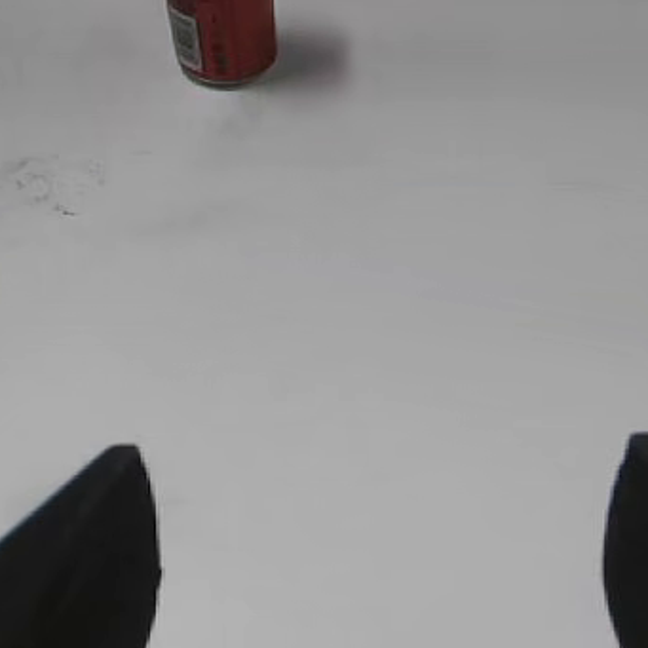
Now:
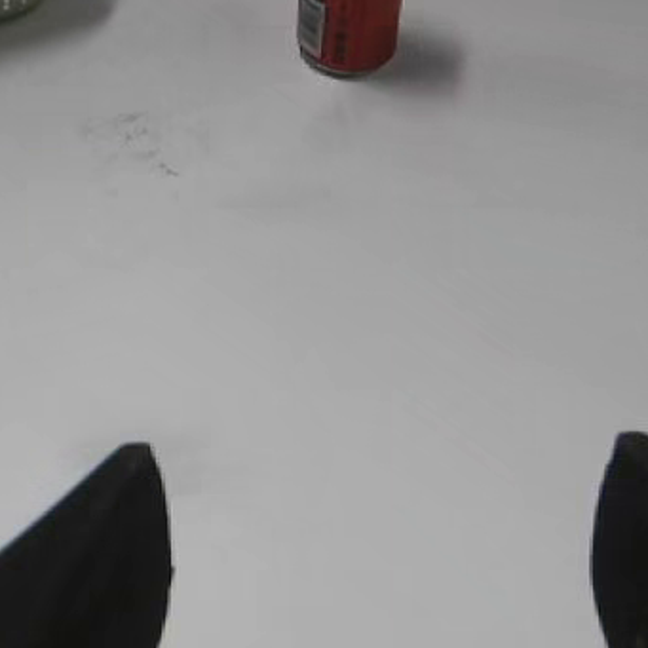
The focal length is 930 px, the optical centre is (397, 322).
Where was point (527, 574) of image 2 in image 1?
[482, 547]
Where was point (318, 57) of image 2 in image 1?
[200, 72]
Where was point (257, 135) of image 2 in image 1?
[150, 161]
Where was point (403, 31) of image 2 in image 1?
[281, 32]
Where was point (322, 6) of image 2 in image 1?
[192, 21]
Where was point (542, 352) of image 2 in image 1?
[466, 325]
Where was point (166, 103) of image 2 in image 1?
[53, 144]
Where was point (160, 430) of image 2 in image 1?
hidden
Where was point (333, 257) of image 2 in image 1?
[245, 269]
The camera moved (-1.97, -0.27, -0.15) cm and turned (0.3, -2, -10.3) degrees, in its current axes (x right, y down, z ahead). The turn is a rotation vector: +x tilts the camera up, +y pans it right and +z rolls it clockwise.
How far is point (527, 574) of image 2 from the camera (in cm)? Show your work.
Match in image 1: (482, 547)
Lens distortion: small
Without the rotation = (482, 547) rotated by (-0.3, 2, 10.3) degrees = (473, 567)
Shift in x = 473 - 527 = -54 px
Pixels from centre = 473 - 397 = 76 px
Depth = (focal length * move right - pixels from centre * move ahead) / shift = (930 * (-1.97) - 76 * (-0.15)) / (-54) = (-1832.1 - (-11.4)) / (-54) = -1820.7 / (-54) = 33.7 cm
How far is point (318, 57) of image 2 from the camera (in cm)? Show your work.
Match in image 1: (200, 72)
Lens distortion: small
Without the rotation = (200, 72) rotated by (-0.3, 2, 10.3) degrees = (281, 51)
Shift in x = 281 - 318 = -37 px
Pixels from centre = 281 - 397 = -116 px
Depth = (focal length * move right - pixels from centre * move ahead) / shift = (930 * (-1.97) - (-116) * (-0.15)) / (-37) = (-1832.1 - 17.4) / (-37) = -1849.5 / (-37) = 50.0 cm
